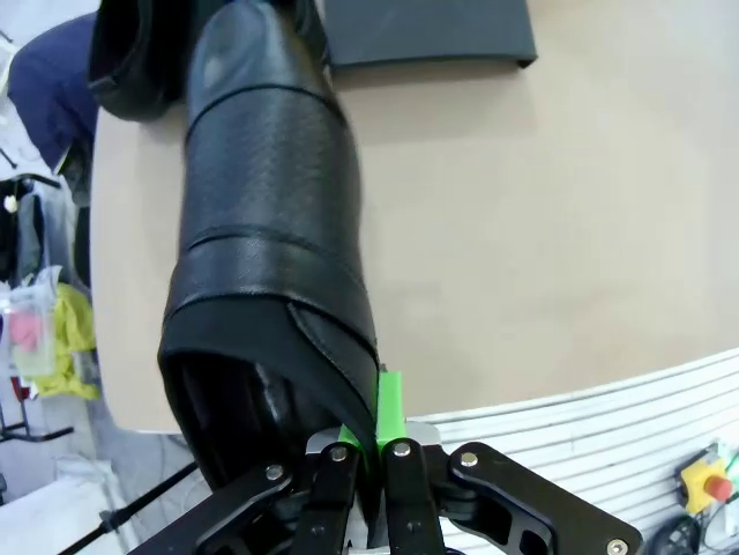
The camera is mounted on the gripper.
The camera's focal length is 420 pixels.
<question>How far is the surface at <22, 158> to the surface at <270, 178>?</question>
<answer>1.994m</answer>
<question>Which is at a greater distance from the camera, the surface at <137, 183> or the surface at <270, 178>?</question>
<answer>the surface at <137, 183></answer>
<question>Which one is more in the foreground, the surface at <278, 39> or the surface at <120, 446>?</question>
<answer>the surface at <278, 39></answer>
<question>What's the straight distance from the surface at <120, 446> over to the surface at <67, 362>?</question>
<answer>0.395m</answer>
<question>What distance separates the surface at <22, 158> from the camera?</question>
<answer>1.313m</answer>
